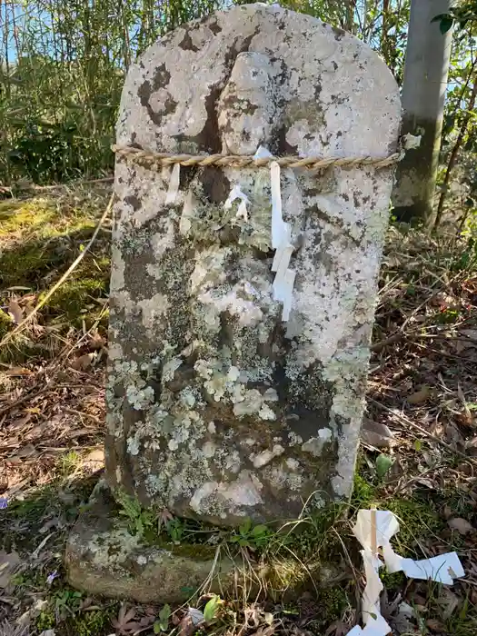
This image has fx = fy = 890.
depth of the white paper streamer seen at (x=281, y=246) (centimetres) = 128
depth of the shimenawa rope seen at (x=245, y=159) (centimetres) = 126
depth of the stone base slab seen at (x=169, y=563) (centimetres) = 129
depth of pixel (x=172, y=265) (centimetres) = 135
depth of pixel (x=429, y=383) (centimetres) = 182
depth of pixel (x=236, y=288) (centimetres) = 129
